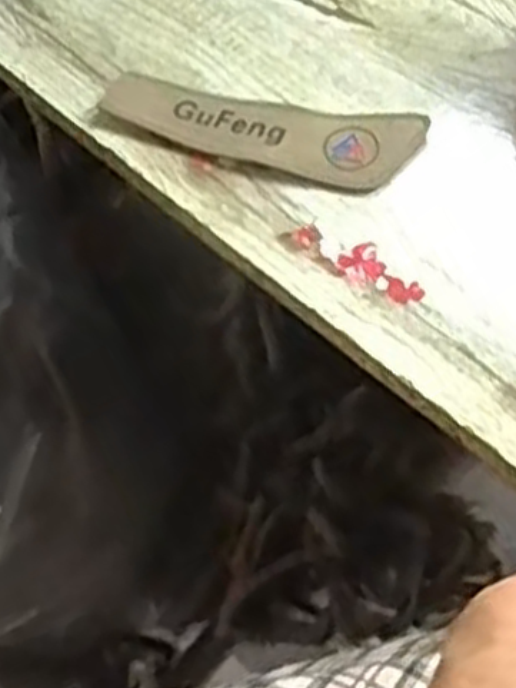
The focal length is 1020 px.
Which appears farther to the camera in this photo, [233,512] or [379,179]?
[233,512]

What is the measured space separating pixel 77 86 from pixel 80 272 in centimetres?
36.0

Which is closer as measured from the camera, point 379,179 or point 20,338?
point 379,179

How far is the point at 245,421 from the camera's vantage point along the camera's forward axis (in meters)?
0.89

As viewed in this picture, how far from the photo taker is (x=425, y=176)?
46.7 centimetres

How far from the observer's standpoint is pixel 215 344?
897mm

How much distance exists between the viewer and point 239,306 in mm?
908

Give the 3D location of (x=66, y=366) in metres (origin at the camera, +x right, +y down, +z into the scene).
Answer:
(-0.153, 0.017, 0.829)

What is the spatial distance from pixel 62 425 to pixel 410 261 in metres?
0.44

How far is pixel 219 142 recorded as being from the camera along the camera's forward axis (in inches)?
19.34

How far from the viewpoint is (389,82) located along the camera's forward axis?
0.51 meters

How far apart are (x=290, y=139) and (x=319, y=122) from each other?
18mm

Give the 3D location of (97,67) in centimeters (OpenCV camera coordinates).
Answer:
(-8.4, -14.4, 52.6)

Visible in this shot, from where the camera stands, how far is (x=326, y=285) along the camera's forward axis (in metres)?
0.45

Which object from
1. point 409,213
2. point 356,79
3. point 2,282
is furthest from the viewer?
point 2,282

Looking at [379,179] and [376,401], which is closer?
[379,179]

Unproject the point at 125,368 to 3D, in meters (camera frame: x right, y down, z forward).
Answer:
(-0.111, 0.019, 0.862)

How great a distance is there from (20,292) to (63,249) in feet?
0.28

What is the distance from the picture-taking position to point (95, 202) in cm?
92.1

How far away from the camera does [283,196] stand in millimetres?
472

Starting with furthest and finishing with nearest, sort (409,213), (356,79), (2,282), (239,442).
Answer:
(239,442) > (2,282) > (356,79) > (409,213)

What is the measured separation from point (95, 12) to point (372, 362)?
260 millimetres

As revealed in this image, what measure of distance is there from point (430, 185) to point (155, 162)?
132mm
